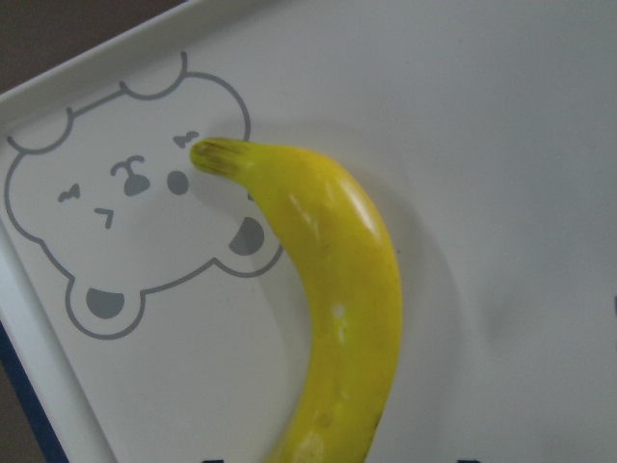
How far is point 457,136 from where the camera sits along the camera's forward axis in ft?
0.612

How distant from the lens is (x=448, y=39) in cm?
18.4

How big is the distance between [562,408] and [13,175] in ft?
0.844

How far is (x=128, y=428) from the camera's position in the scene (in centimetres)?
19.4

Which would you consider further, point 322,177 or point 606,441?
point 606,441

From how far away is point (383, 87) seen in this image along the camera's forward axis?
0.187 meters

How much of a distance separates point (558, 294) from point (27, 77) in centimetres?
24.6

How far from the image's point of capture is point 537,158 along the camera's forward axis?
186mm

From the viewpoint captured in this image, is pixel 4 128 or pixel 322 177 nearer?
pixel 322 177

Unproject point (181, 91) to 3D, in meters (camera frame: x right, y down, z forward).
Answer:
(-0.054, -0.060, 0.189)

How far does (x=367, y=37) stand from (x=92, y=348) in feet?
0.582

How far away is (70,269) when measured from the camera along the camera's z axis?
195 mm

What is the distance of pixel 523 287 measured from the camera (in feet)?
0.620

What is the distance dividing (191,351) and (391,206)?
10.6cm

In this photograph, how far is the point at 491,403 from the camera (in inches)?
7.55

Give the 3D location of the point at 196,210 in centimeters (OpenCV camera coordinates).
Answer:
(-4.8, -1.0, 19.0)

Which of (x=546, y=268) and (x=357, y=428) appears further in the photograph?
(x=546, y=268)

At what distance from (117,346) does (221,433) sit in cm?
5.9

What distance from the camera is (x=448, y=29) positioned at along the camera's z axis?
184 millimetres

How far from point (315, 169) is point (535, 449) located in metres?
0.153

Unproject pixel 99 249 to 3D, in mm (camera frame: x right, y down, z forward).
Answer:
(-90, 7, 194)
